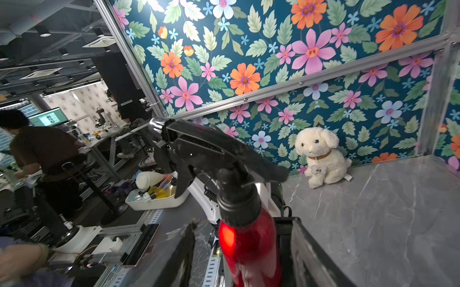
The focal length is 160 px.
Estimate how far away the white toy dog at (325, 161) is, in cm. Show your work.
Real size ≈ 21.6 cm
Edge pixels: (313, 127), (333, 182)
Size in the image = sqrt((333 - 313)^2 + (182 - 127)^2) = 59 px
Distance = focal length * real size / size in the image = 160 * 21.6 / 59 = 58.6 cm
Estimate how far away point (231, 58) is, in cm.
59.1
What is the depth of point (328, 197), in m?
0.611
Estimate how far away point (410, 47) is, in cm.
49.5
